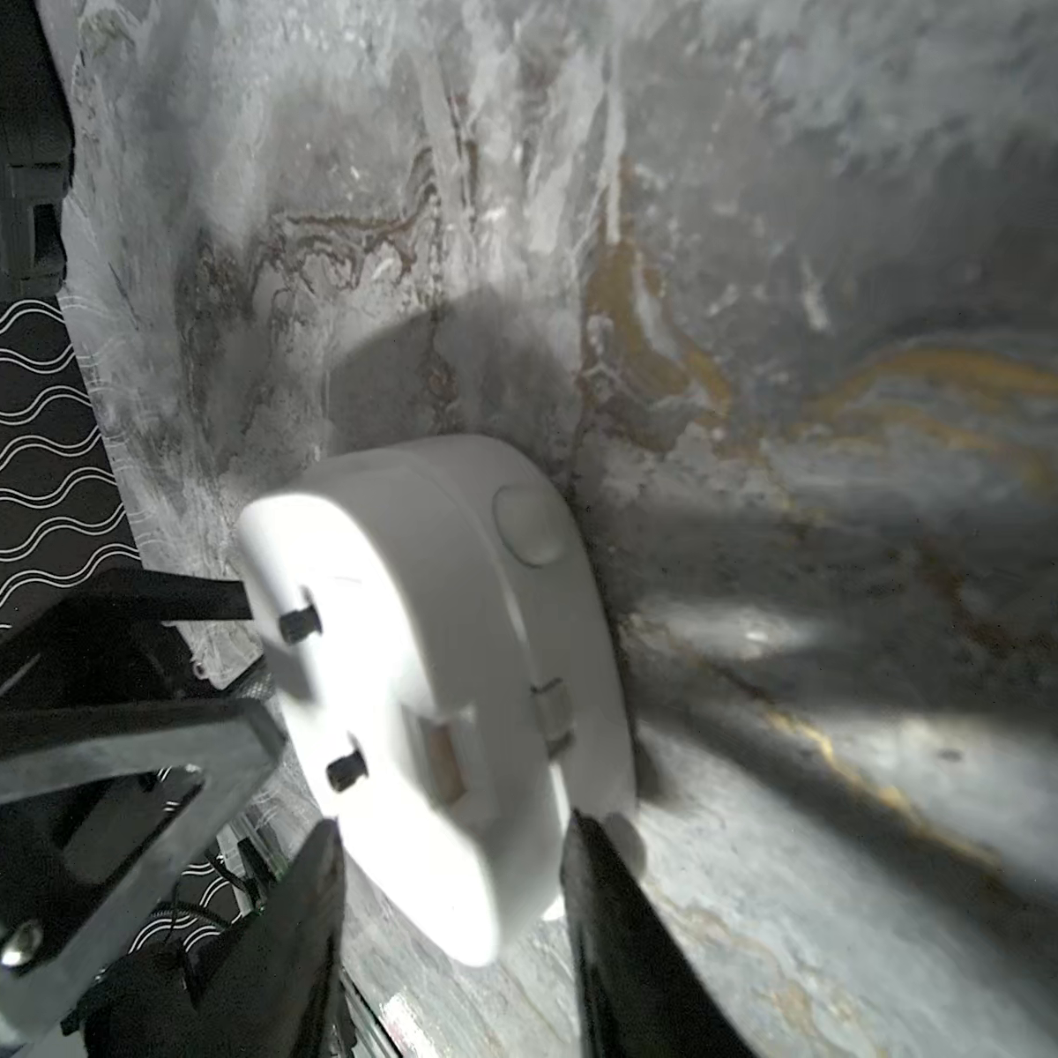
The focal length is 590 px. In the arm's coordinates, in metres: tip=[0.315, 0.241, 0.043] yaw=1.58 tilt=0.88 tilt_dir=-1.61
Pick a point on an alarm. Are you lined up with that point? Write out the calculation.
Alarm: at (437, 688)
Going straight down, the gripper lands at: (465, 854)
Error right in the picture ≈ -0.009 m
Error up in the picture ≈ 0.025 m
Picture right, in the arm's axes = (cos(yaw), sin(yaw)) = (cos(1.58), sin(1.58)) = (-0.009, 1.000)
Picture up, in the arm's axes = (-sin(yaw), cos(yaw)) = (-1.000, -0.009)
Move = error right × picture right + error up × picture up = -0.009 × (-0.009, 1.000) + 0.025 × (-1.000, -0.009) = (-0.025, -0.009) m
Target = tip + move = (0.315, 0.241) + (-0.025, -0.009) = (0.290, 0.232) m
Distance to move = √((-0.025)² + (-0.009)²) = 0.027 m
Lined up (within 0.02 m)? 0.027 ≥ 0.02, so no
